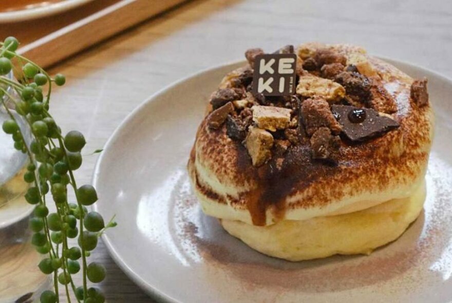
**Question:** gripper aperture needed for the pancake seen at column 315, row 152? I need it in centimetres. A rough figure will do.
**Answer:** The pancake seen at column 315, row 152: about 12 cm.

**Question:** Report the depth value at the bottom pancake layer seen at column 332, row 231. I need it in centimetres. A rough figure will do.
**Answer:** It's roughly 45 cm from the lens.

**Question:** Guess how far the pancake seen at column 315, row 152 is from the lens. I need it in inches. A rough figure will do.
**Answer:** 17 in, roughly.

